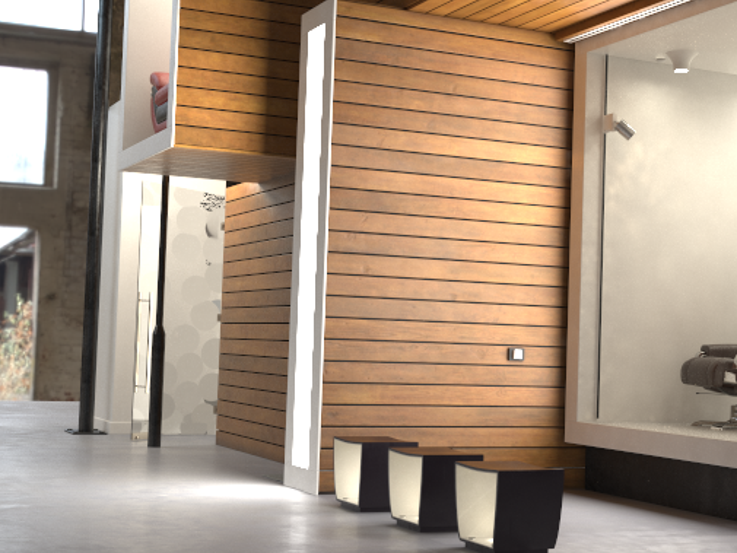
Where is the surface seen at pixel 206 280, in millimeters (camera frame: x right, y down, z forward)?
(-1544, 42, 12373)

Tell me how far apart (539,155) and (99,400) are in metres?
5.92

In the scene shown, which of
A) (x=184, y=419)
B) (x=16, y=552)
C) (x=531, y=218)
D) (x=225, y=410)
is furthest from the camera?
(x=184, y=419)

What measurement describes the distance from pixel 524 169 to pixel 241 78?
2088 mm

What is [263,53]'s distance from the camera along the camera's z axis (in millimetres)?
9095

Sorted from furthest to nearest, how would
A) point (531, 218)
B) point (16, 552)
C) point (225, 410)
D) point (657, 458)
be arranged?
point (225, 410), point (531, 218), point (657, 458), point (16, 552)

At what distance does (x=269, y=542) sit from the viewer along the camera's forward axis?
236 inches

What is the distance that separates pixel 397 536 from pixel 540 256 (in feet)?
9.39

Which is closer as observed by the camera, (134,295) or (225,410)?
(225,410)

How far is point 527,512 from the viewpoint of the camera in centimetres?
577

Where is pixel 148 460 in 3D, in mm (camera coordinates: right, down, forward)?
(-1655, 1382, 9757)

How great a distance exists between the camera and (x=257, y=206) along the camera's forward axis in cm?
1070

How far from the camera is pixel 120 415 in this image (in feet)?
40.1

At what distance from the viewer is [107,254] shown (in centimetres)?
1275

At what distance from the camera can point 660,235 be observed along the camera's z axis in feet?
28.8

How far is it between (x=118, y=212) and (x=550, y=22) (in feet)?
17.8

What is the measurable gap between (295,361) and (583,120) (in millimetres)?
2483

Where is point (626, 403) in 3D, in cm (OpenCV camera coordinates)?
(173, 85, 862)

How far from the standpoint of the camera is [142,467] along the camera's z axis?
920 centimetres

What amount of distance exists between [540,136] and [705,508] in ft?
8.78

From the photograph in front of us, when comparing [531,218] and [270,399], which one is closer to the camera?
[531,218]

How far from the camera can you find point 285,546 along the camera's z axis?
5882 millimetres

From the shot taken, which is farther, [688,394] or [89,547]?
[688,394]
